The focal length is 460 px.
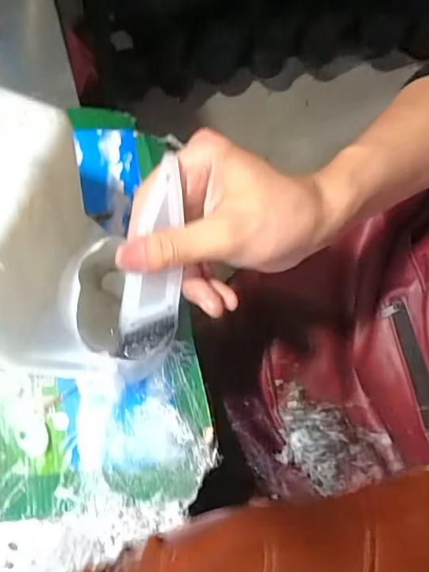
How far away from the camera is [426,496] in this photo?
0.291m

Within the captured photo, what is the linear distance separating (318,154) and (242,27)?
1.610 ft

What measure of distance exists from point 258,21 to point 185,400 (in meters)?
1.129

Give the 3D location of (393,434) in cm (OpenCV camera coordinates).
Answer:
(15.2, 13.7, 44.1)

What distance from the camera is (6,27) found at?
3.052 ft

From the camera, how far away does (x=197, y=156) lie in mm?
279

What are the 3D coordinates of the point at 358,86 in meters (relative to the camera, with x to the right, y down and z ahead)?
(0.390, -0.574, 1.539)

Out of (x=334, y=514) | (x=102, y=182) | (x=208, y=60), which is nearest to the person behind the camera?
(x=334, y=514)

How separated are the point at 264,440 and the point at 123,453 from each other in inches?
7.89

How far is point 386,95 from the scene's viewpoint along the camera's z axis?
1564 millimetres

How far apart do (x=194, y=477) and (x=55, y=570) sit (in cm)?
12.6

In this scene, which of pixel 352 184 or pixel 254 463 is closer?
pixel 352 184

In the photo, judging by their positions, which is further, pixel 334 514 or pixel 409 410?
pixel 409 410

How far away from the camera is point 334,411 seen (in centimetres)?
49.4

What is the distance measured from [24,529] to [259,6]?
1220mm

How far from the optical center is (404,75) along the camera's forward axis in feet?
5.140

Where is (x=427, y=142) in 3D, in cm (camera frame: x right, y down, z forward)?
(13.2, -9.1, 34.9)

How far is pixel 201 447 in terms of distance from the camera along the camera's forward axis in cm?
34.9

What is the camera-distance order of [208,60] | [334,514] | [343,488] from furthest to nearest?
[208,60] → [343,488] → [334,514]

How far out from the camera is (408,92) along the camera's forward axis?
0.373 m

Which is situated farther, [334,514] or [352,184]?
[352,184]

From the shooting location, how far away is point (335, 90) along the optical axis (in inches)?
60.25

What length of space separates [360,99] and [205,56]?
0.529m
